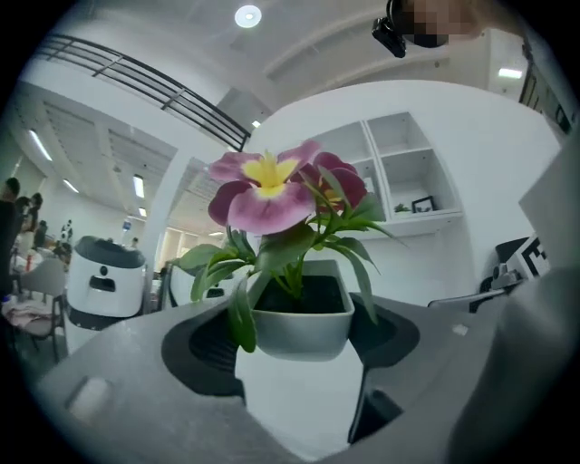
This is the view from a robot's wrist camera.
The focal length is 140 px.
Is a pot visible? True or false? true
